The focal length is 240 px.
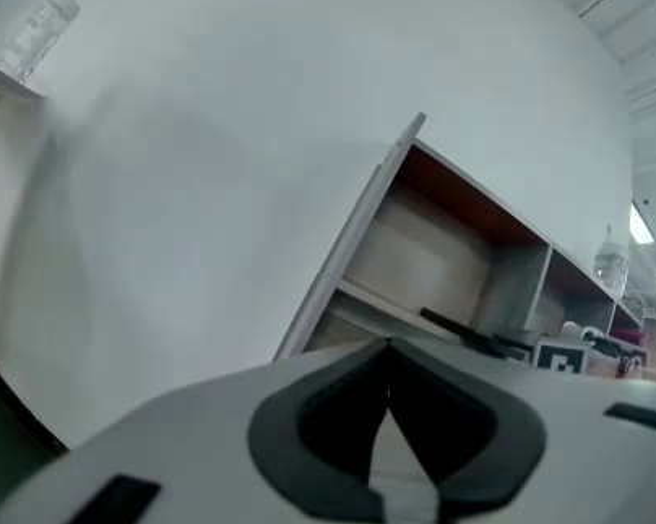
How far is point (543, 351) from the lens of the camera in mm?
172

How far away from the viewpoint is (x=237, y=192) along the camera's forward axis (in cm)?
40.4

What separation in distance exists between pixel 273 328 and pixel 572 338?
41.5cm

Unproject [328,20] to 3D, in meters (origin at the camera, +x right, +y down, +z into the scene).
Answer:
(-0.027, -0.532, 0.392)

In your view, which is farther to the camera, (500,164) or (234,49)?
(500,164)

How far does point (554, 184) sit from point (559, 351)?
1.836 ft

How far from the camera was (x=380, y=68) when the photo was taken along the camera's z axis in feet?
1.34

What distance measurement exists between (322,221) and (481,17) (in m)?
0.80

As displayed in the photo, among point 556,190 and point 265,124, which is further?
point 556,190

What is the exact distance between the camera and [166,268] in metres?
0.40

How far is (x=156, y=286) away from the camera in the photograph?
40.2 centimetres

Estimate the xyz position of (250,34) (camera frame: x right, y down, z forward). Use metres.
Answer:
(-0.190, -0.461, 0.385)

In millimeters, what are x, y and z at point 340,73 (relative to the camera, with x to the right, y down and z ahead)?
(9, -373, 403)

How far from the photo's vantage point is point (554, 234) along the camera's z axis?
453 mm

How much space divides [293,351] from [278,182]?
0.27 meters

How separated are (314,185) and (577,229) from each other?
2.343ft

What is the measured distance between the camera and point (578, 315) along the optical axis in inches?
16.52

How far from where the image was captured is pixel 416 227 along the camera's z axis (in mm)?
423

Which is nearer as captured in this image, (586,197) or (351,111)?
(351,111)

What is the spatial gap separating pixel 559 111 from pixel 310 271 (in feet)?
2.82

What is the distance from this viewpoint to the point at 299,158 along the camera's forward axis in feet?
1.34
